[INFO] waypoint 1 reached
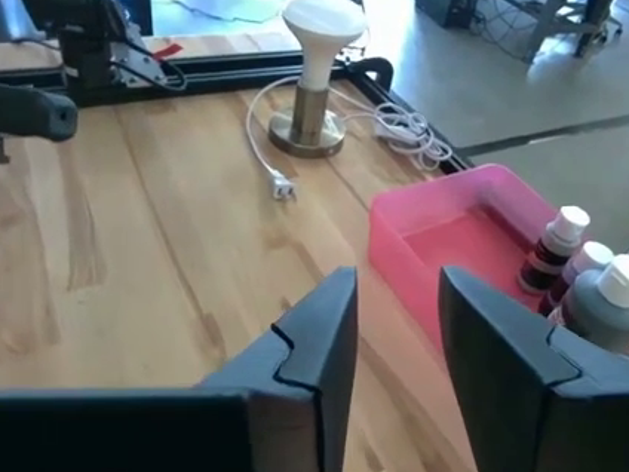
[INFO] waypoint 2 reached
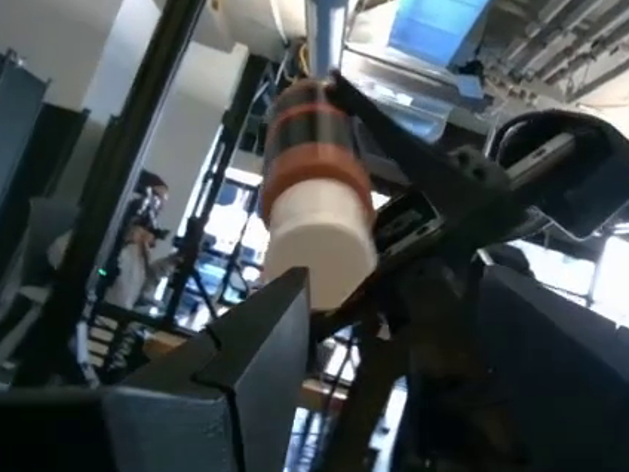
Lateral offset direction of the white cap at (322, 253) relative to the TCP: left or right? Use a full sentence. For alignment with the white cap at (322, 253), the direction of travel is left.
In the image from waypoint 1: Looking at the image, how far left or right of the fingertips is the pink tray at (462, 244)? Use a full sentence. The left-right offset of the pink tray at (462, 244) with respect to the end effector is 99mm right.
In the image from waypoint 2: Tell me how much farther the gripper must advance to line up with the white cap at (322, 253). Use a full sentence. The gripper's remaining advance to be level with the white cap at (322, 253) is 7mm.
